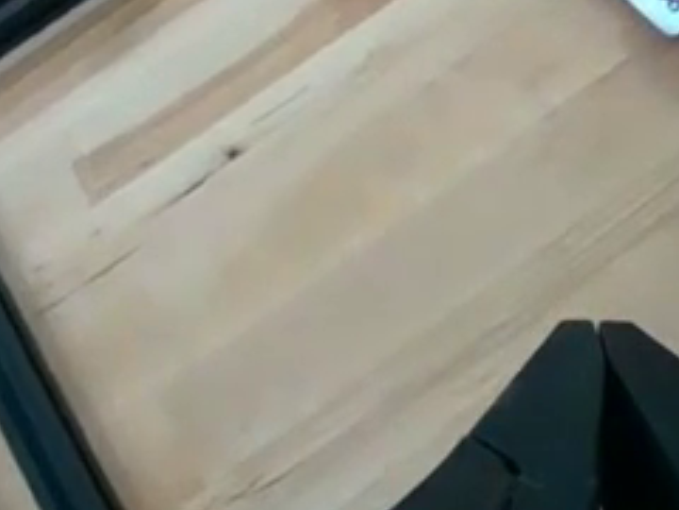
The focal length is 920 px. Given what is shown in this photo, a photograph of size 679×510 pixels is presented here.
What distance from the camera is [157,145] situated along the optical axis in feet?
1.459

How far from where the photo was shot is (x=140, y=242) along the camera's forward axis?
43.7 centimetres

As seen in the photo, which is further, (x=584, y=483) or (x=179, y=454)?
(x=179, y=454)

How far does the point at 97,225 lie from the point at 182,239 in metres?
0.042

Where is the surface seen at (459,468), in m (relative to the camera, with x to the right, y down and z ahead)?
(0.009, 0.016, 0.068)

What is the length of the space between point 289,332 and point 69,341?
0.333ft

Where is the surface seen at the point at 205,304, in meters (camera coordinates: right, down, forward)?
(-0.056, 0.021, 0.421)

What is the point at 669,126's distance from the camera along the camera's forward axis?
371mm

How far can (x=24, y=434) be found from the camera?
0.413 metres

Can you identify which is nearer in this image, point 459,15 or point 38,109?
point 459,15

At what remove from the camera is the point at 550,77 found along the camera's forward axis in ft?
1.286

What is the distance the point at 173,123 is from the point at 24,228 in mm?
84

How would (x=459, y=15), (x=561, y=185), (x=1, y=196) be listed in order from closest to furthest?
(x=561, y=185)
(x=459, y=15)
(x=1, y=196)

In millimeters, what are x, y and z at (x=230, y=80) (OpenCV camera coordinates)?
(-48, -81, 440)

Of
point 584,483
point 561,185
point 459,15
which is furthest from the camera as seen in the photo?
point 459,15

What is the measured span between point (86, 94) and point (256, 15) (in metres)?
0.089

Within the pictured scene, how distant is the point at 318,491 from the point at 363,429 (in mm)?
31

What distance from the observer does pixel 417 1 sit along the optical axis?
41.9 cm

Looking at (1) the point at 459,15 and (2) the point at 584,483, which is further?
(1) the point at 459,15

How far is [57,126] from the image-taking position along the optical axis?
18.22 inches

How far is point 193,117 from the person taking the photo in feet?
1.449

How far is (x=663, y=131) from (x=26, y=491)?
1.008 feet

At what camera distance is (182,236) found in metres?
0.431
